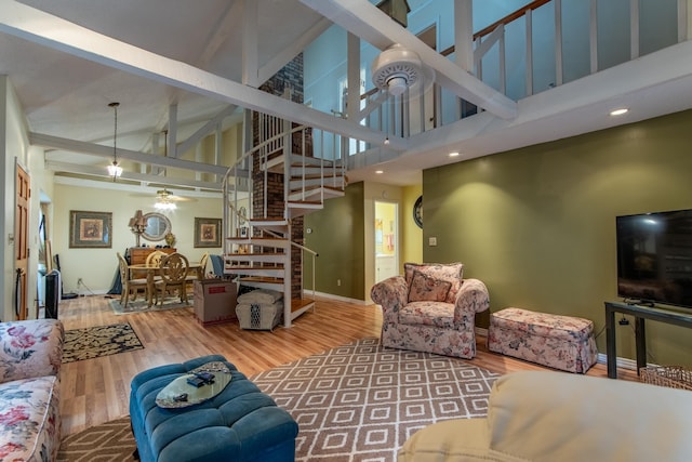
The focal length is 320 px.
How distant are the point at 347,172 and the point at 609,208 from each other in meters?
3.30

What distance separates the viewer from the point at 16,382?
5.70 ft

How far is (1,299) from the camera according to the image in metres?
2.63

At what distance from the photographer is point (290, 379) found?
2795 millimetres

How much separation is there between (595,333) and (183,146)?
6528mm

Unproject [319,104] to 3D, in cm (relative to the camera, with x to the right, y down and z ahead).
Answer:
(-60, -289, 725)

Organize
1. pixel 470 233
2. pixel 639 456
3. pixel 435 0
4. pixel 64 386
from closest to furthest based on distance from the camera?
pixel 639 456 → pixel 64 386 → pixel 470 233 → pixel 435 0

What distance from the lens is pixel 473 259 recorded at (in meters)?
4.16

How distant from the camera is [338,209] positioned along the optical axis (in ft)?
20.6

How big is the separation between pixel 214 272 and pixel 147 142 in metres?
3.49

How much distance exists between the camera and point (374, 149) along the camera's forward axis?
4578 mm

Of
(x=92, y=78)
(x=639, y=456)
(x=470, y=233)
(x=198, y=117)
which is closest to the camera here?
(x=639, y=456)

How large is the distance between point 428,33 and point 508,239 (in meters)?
3.75

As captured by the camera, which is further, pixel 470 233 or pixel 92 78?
pixel 470 233

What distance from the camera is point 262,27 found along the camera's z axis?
417cm

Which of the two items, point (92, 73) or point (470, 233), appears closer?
point (92, 73)

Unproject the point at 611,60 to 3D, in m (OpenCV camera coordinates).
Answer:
(2.83, -1.82, 3.38)

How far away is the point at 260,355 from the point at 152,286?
350 centimetres

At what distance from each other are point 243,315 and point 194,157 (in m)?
6.35

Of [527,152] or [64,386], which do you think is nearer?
[64,386]

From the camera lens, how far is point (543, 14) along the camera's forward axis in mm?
3926

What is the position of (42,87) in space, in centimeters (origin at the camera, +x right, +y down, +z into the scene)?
(-301, -143, 315)

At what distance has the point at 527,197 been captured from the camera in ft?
12.0
